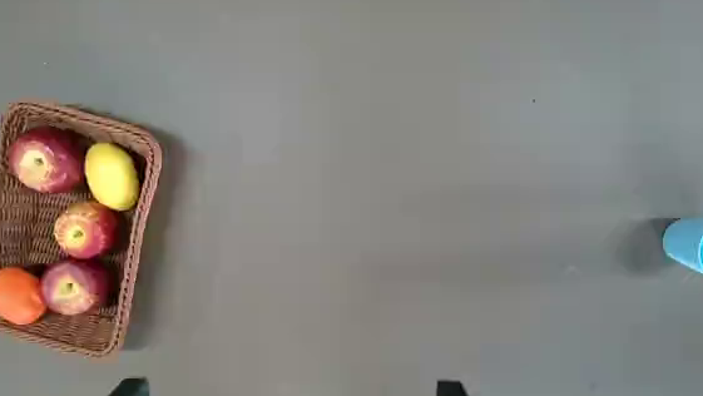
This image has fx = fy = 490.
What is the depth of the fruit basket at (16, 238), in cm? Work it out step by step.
True size ≈ 28.9 cm
Edge pixels: (39, 343), (87, 113)
Apparent size = √((87 - 39)² + (343 - 113)²) = 235 px
Distance from the camera = focal length × true size / apparent size = 490 × 28.9 / 235 = 60.3 cm
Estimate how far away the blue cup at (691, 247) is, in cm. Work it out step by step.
True size ≈ 6.2 cm
Edge pixels: (691, 218), (691, 268)
Apparent size = 268 - 218 = 50 px
Distance from the camera = focal length × true size / apparent size = 490 × 6.2 / 50 = 60.8 cm
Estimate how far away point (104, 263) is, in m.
0.626
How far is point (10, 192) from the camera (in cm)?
59.5
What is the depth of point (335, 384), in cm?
66.7
